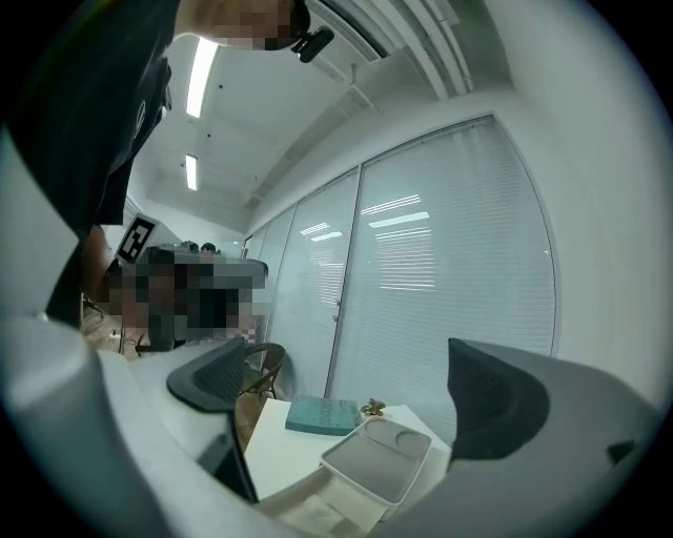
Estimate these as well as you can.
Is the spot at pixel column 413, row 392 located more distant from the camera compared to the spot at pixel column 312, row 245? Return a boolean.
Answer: false
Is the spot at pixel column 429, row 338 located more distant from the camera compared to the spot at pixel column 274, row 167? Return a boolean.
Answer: false
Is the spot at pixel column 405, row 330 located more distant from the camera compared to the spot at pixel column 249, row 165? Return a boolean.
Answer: false
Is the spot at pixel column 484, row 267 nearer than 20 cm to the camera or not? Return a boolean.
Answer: false
